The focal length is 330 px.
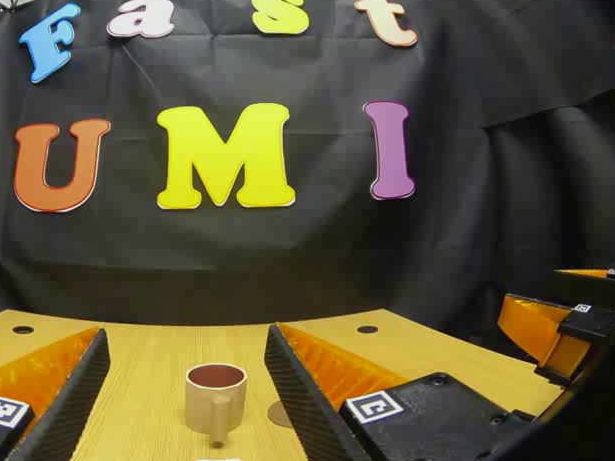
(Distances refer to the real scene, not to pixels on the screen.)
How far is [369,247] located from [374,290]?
0.447 feet

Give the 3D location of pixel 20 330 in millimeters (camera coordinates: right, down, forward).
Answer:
(-592, 284, 459)

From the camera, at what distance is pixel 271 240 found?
78.9 cm

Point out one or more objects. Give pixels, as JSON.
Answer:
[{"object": "coaster", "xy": [282, 415]}, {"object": "worktop", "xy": [143, 453]}, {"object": "cup", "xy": [216, 399]}]

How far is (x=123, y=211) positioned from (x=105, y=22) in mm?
705

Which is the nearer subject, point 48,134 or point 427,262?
point 48,134

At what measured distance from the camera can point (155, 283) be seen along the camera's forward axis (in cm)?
70.2

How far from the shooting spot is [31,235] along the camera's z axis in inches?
22.84

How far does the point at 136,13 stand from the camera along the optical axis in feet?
2.196

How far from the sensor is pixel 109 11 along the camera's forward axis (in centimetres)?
64.0

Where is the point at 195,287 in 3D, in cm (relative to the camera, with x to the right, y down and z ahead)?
(-26.5, 16.3, 73.7)

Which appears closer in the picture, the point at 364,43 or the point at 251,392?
the point at 251,392

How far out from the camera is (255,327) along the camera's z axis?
75.6 cm

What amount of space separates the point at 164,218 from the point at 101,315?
0.336 metres

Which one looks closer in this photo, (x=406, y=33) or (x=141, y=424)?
(x=141, y=424)

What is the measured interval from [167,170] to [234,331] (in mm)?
472

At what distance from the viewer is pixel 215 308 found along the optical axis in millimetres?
760

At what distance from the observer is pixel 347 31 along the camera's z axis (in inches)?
34.25
